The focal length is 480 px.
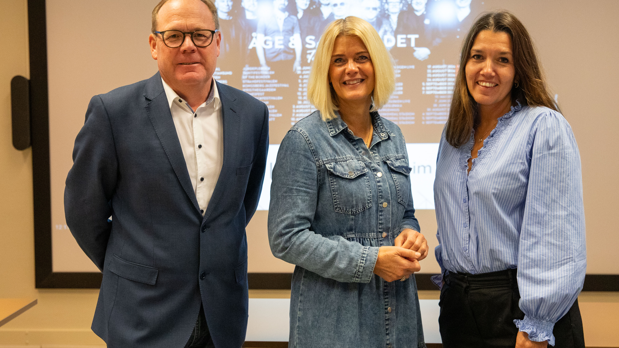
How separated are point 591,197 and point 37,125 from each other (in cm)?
430

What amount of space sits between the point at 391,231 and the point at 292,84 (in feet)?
7.48

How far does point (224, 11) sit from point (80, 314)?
105 inches

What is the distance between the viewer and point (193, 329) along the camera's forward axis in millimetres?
1535

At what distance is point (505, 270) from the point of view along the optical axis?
4.89 ft

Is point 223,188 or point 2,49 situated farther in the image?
point 2,49

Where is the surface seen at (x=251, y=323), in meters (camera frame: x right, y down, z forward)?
(-0.45, 1.17, 3.71)

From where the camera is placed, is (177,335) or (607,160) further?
(607,160)

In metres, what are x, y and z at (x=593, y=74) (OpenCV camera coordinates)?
(2.11, -0.74, 3.57)

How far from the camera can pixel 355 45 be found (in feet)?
5.17

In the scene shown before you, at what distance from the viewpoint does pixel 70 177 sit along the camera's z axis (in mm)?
1543

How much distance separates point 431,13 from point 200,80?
2572 millimetres

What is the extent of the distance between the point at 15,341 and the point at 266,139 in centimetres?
336

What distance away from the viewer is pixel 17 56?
3749mm

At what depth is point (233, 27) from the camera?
3.63 metres

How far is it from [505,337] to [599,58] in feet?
9.62

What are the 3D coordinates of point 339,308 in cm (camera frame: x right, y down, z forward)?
(9, 43, 151)

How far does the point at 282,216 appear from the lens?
4.84 feet

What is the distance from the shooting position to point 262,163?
6.20 feet

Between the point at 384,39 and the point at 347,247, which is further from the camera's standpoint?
the point at 384,39

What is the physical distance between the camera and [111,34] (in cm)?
369
